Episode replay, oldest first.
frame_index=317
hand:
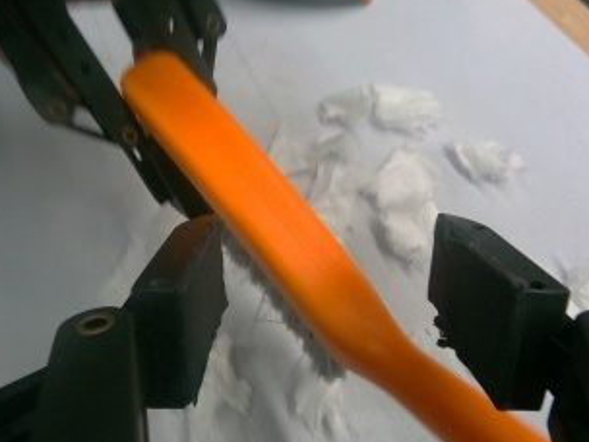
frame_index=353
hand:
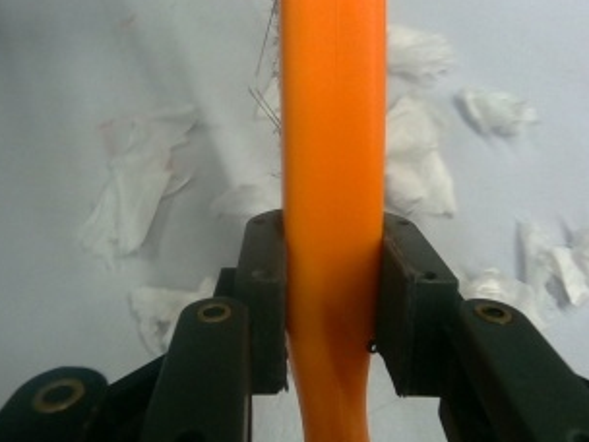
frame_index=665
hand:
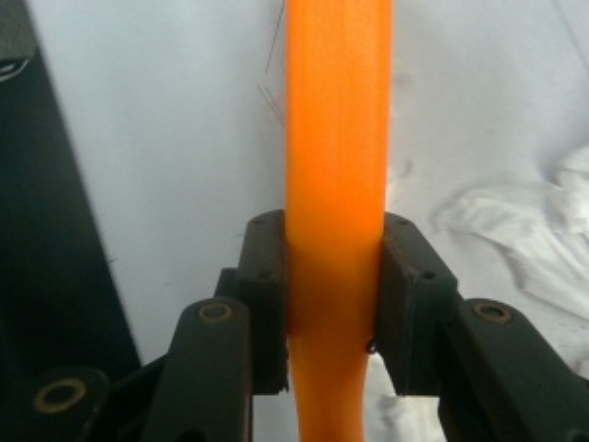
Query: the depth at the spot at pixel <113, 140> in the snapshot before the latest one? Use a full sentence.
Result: Measured from the camera, the spot at pixel <113, 140> in the snapshot before the latest one is 0.229 m away.
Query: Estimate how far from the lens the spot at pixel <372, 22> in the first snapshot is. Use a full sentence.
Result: The depth at the spot at pixel <372, 22> in the first snapshot is 0.361 m.
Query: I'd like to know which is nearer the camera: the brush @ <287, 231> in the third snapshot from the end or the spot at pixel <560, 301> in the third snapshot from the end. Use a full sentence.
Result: Of the two, the brush @ <287, 231> in the third snapshot from the end and the spot at pixel <560, 301> in the third snapshot from the end, the one nearest the camera is the spot at pixel <560, 301> in the third snapshot from the end.
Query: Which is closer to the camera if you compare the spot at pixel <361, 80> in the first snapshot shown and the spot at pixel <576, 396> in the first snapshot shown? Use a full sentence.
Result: Of the spot at pixel <361, 80> in the first snapshot shown and the spot at pixel <576, 396> in the first snapshot shown, the one in front from the camera's view is the spot at pixel <576, 396> in the first snapshot shown.
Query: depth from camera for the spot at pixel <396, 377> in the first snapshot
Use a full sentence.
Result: The depth of the spot at pixel <396, 377> in the first snapshot is 0.089 m.
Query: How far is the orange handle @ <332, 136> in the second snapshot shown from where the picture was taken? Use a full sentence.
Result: The estimated depth of the orange handle @ <332, 136> in the second snapshot shown from the camera is 0.086 m.
